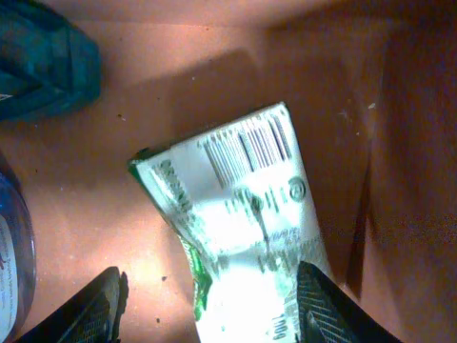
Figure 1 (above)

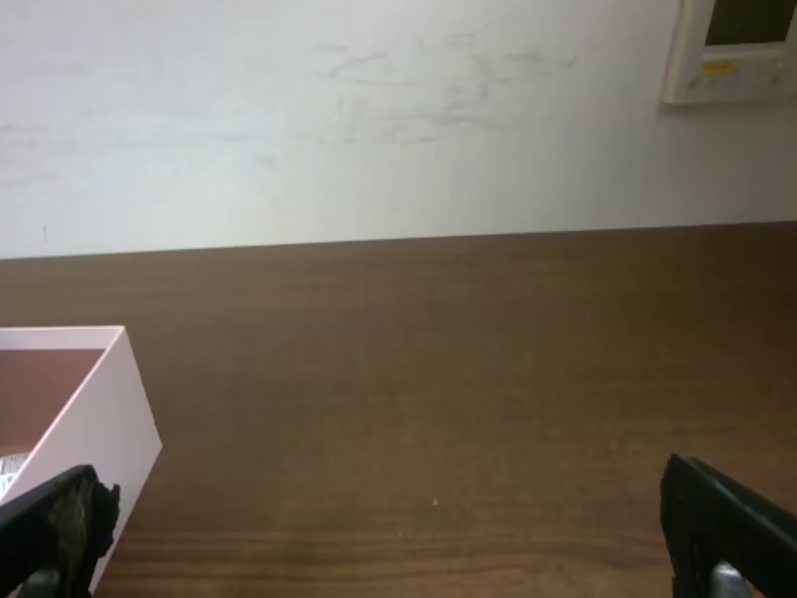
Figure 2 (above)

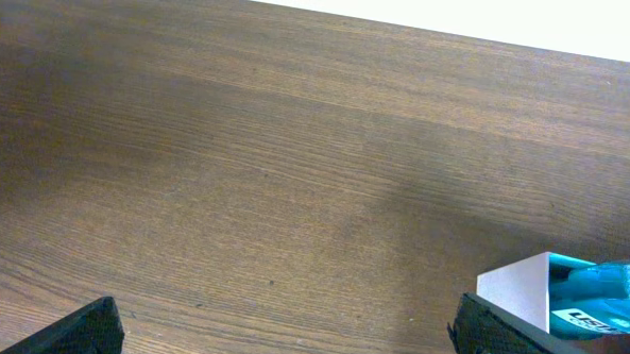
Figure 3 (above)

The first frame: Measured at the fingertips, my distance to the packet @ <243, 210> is 2.7 centimetres.
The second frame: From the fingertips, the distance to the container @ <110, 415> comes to 22.8 centimetres.
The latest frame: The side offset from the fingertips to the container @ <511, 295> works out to 16.9 centimetres right.
